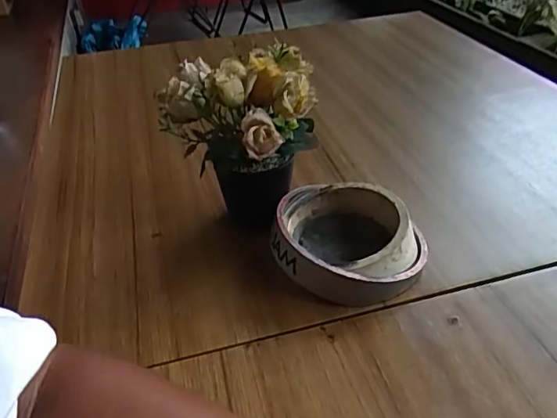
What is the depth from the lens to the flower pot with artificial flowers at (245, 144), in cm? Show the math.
Opposite edges: (256, 47), (256, 226)
True size across the view: about 16.0 cm
Size in pixels = 226 - 47 = 179 px
Focal length: about 500 px
Distance from the camera = focal length * true size / size in pixels = 500 * 16.0 / 179 = 44.7 cm
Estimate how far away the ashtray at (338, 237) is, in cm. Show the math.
Opposite edges: (270, 243), (427, 245)
True size across the view: about 14.1 cm
Size in pixels = sqrt((427 - 270)^2 + (245 - 243)^2) = 157 px
Distance from the camera = focal length * true size / size in pixels = 500 * 14.1 / 157 = 44.9 cm
